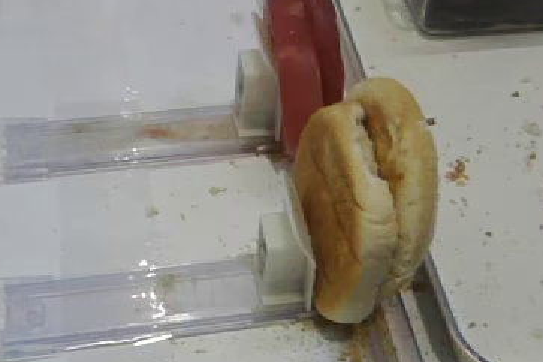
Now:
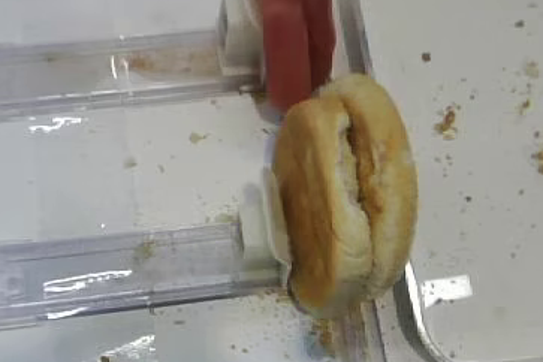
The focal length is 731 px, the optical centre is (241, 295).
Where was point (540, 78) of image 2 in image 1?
[542, 135]
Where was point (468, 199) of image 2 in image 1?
[489, 234]
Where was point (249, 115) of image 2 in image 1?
[265, 172]
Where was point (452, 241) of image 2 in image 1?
[478, 271]
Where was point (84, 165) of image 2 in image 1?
[107, 214]
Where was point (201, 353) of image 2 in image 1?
out of view
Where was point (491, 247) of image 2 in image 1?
[518, 275]
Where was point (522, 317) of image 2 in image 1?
out of view
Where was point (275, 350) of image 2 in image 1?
out of view
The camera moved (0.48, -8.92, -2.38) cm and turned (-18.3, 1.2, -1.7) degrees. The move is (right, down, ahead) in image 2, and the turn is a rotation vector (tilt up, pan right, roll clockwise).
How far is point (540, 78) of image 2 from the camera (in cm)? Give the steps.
In image 1: (542, 135)
Lens distortion: small
Without the rotation = (542, 135) rotated by (18.3, -1.2, 1.7) degrees = (571, -124)
Shift in y = -124 - 78 = -202 px
Pixels from centre = -124 - 295 = -419 px
Depth = (focal length · move down - pixels from centre · move ahead) / shift = (731 · (-8.92) - (-419) · (-2.38)) / (-202) = (-6520.52 - 997.22) / (-202) = -7517.74 / (-202) = 37.2 cm
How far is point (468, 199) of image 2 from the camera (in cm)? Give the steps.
In image 1: (489, 234)
Lens distortion: small
Without the rotation = (489, 234) rotated by (18.3, -1.2, 1.7) degrees = (497, -7)
Shift in y = -7 - 199 = -206 px
Pixels from centre = -7 - 295 = -302 px
Depth = (focal length · move down - pixels from centre · move ahead) / shift = (731 · (-8.92) - (-302) · (-2.38)) / (-206) = (-6520.52 - 718.76) / (-206) = -7239.28 / (-206) = 35.1 cm
